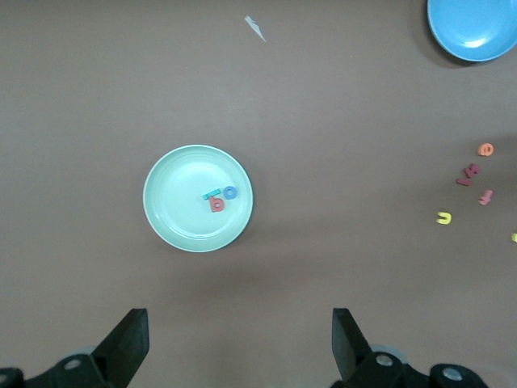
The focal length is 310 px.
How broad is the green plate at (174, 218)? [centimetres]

19.8

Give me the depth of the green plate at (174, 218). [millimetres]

587

